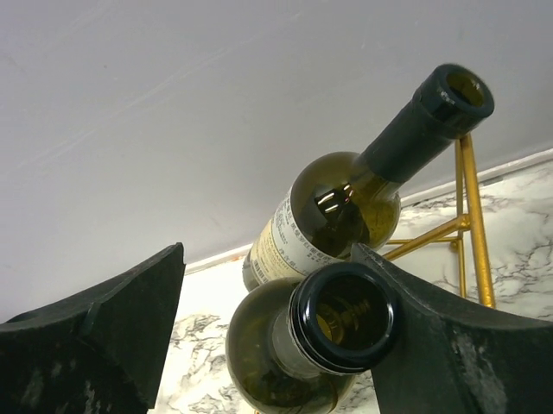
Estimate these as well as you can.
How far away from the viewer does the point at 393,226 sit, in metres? 0.215 metres
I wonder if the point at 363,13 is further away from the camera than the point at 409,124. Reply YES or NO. YES
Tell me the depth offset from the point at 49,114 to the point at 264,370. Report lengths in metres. -0.121 metres
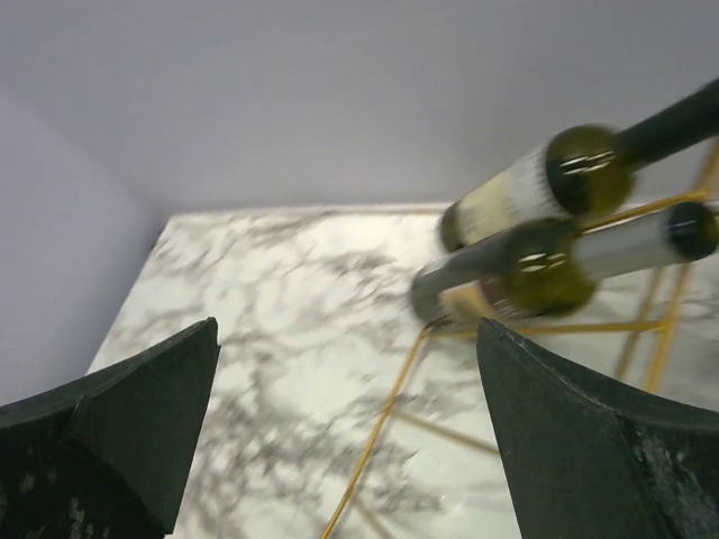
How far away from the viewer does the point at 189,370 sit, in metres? 0.124 metres
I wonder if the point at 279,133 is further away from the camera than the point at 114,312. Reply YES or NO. NO
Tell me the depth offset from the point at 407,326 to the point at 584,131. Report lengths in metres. -0.181 metres
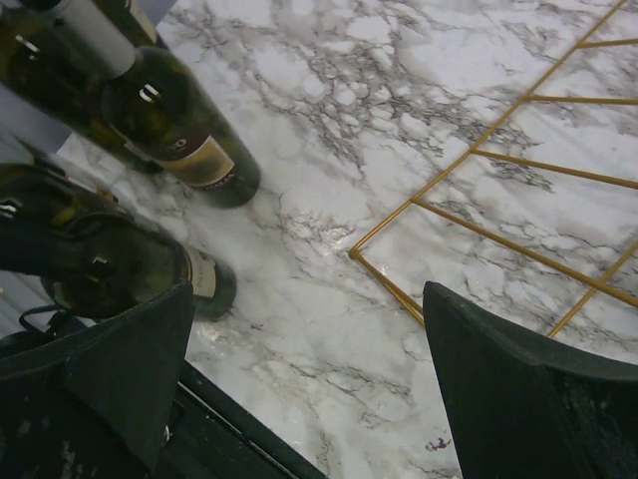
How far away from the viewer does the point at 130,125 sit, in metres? 0.283 metres
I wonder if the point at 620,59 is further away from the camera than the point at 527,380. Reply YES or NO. YES
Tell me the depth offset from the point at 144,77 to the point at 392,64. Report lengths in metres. 0.213 metres
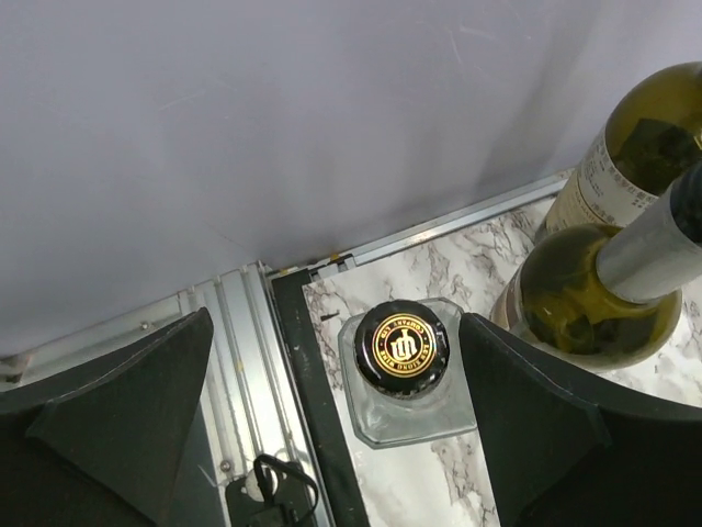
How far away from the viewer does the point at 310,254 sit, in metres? 0.461 metres
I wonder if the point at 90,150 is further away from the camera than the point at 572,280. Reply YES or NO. YES
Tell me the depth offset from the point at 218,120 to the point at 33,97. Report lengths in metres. -0.047 metres
